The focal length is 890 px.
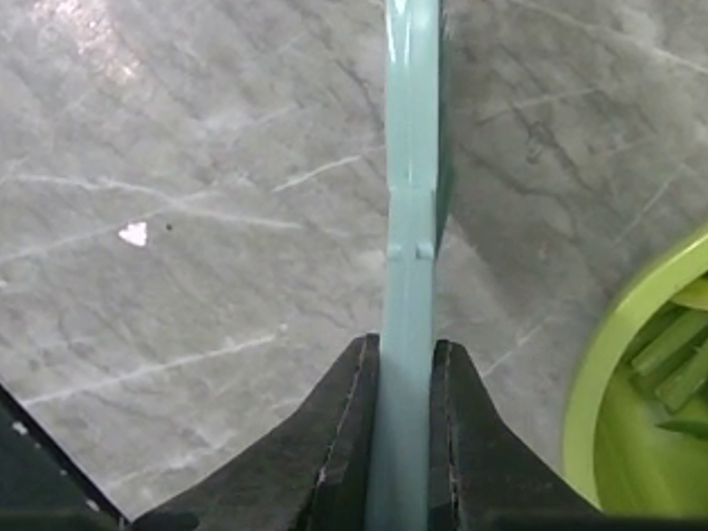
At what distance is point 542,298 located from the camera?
0.301 metres

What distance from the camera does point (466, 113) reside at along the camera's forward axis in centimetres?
28.9

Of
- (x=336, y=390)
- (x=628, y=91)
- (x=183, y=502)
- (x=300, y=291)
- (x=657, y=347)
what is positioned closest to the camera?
(x=183, y=502)

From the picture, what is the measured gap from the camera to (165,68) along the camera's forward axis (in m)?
0.292

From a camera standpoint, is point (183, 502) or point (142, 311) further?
point (142, 311)

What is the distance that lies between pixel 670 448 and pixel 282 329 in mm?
138

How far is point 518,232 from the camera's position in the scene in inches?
11.68

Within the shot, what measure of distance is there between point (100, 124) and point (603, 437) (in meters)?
0.192

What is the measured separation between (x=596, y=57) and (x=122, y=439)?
0.690 ft

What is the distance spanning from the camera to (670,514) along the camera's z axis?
0.296 metres

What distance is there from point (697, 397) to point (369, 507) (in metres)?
0.201

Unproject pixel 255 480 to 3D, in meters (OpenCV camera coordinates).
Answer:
(-0.009, 0.021, 0.088)

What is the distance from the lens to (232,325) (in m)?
0.310

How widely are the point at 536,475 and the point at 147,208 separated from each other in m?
0.237

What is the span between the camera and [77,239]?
30.7cm

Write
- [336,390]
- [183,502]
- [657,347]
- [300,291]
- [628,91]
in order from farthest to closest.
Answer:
[300,291]
[628,91]
[657,347]
[336,390]
[183,502]

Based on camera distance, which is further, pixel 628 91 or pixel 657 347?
pixel 628 91

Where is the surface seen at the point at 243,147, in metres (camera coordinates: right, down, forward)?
(-0.036, -0.039, 0.296)

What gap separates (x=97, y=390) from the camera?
31.9 cm

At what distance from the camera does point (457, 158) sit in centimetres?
29.3

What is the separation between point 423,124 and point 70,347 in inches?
8.30

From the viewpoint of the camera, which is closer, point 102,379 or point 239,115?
point 239,115

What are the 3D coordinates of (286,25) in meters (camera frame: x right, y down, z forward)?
(-0.021, -0.077, 0.287)
